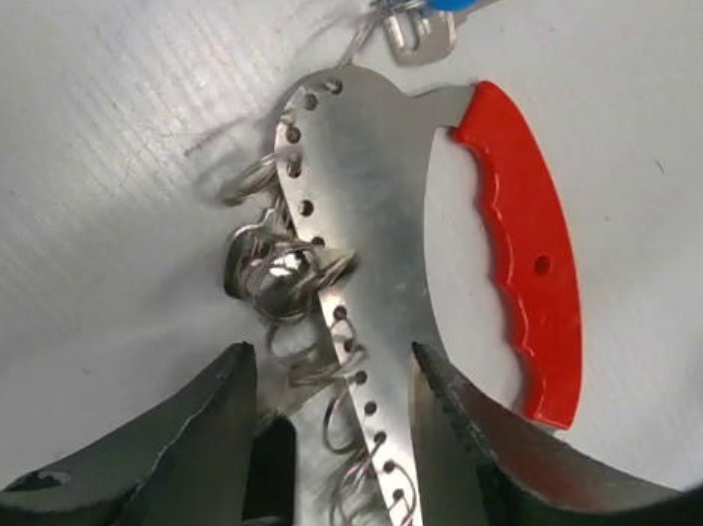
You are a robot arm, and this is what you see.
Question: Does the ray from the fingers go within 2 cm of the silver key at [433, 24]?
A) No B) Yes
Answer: A)

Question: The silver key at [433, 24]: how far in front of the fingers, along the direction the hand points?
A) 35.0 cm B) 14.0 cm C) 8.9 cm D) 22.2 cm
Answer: C)

